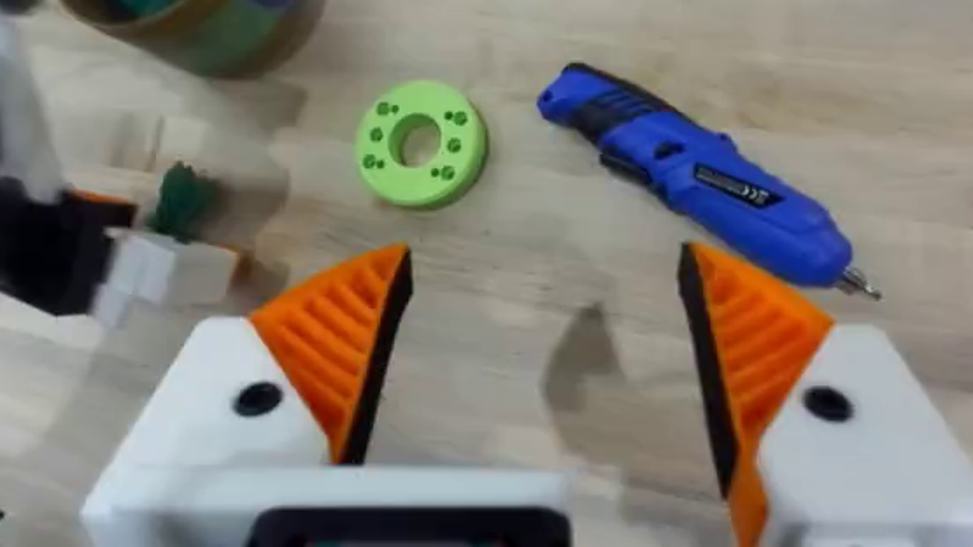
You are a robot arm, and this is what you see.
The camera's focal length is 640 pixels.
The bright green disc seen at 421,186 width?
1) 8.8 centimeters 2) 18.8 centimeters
1
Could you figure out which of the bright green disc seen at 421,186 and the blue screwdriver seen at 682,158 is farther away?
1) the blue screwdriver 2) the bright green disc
2
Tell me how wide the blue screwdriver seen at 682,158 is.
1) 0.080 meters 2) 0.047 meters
2
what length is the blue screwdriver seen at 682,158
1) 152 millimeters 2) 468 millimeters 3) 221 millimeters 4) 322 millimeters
3
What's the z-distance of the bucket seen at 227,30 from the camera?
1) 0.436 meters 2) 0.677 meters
1
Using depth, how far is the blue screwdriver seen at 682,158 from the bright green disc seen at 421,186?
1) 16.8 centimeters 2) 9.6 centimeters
1
